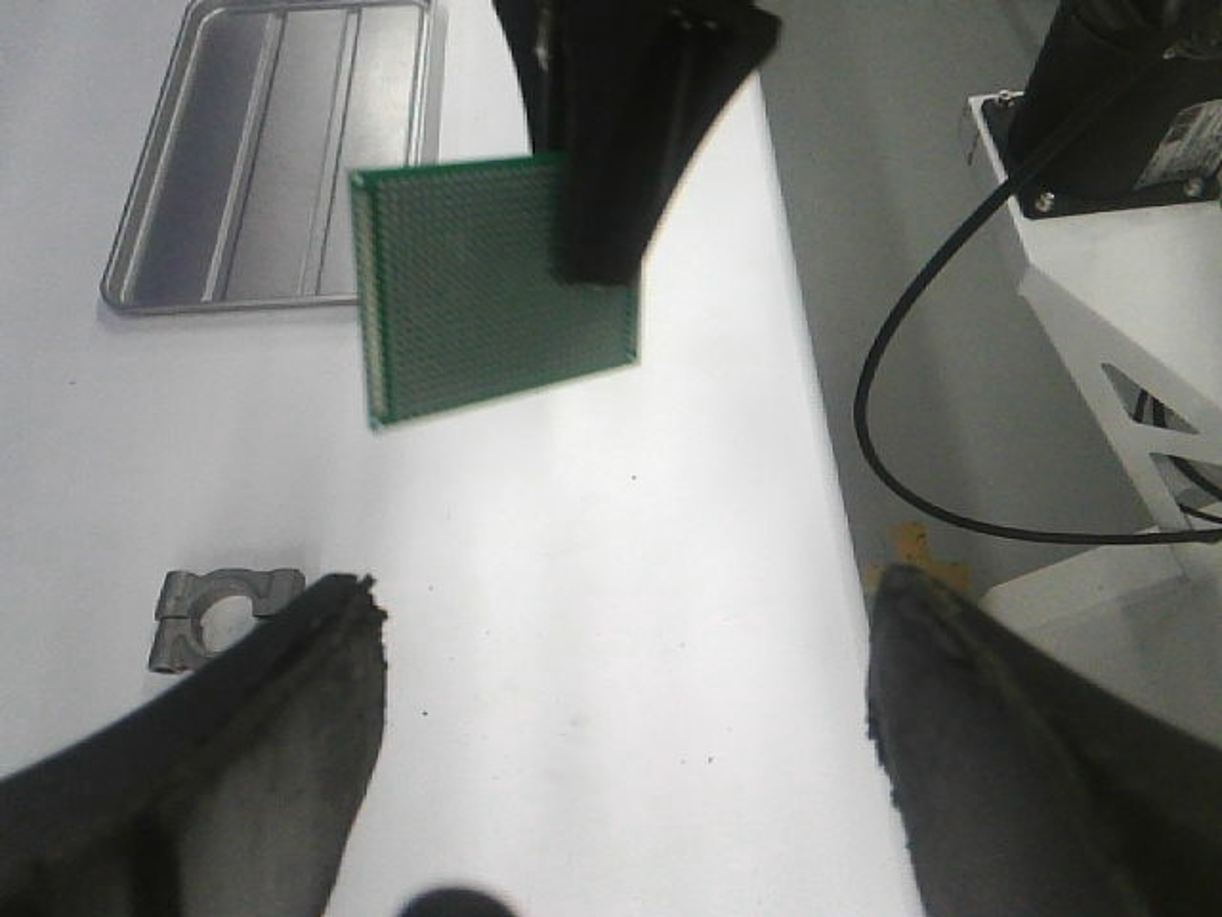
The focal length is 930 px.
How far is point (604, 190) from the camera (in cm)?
21.6
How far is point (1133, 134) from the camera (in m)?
0.410
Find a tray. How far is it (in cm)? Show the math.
Pixel: (287, 94)
Edges: (142, 157), (434, 157)
Size in the image = 434 − 142 = 292 px
True size ≈ 15.3 cm
Distance from the camera = focal length × true size / size in the image = 930 × 15.3 / 292 = 48.7 cm
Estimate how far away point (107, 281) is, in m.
0.449
